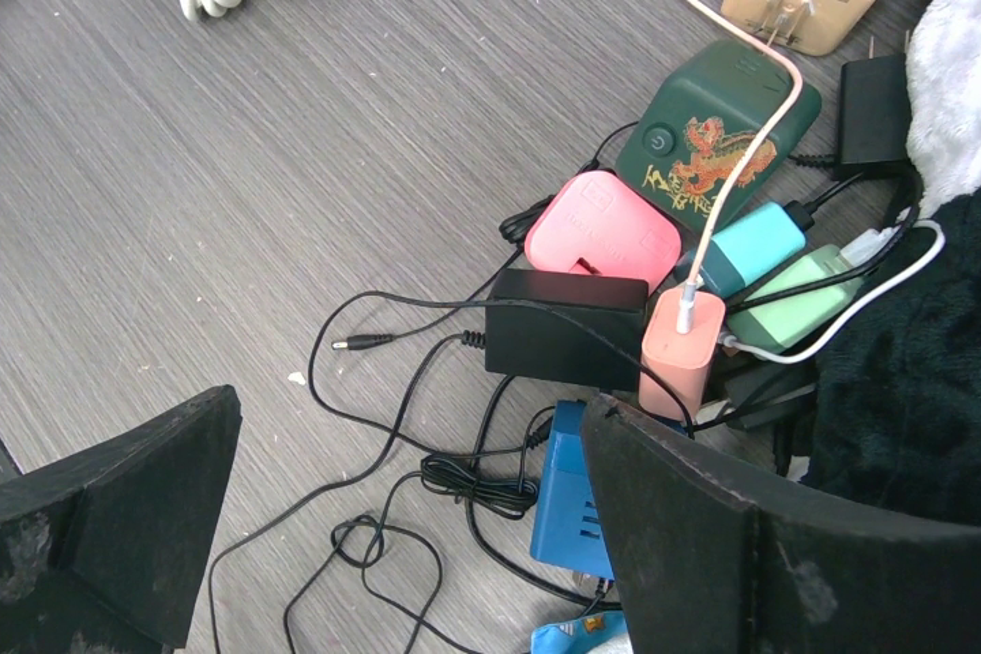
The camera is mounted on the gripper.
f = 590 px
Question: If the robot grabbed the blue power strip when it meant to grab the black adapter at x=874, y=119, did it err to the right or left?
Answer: left

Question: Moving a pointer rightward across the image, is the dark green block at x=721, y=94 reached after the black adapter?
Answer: no

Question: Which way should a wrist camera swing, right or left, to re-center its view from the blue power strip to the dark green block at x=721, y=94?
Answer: right

